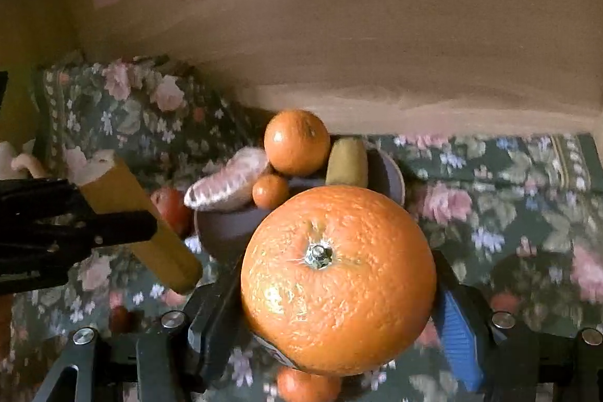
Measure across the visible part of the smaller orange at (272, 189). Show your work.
True size ~ 3.6 cm
Endpoints: (253, 201), (286, 181)
Apparent size = sqrt((286 - 253)**2 + (201 - 181)**2) = 39 px
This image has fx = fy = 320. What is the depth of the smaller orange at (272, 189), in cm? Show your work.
Distance from the camera = focal length * true size / apparent size = 320 * 3.6 / 39 = 29.5 cm
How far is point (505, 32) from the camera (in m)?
0.271
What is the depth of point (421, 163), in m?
0.324
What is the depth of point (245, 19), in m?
0.333
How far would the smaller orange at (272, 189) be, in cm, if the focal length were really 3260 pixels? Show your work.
Distance from the camera = focal length * true size / apparent size = 3260 * 3.6 / 39 = 300.9 cm
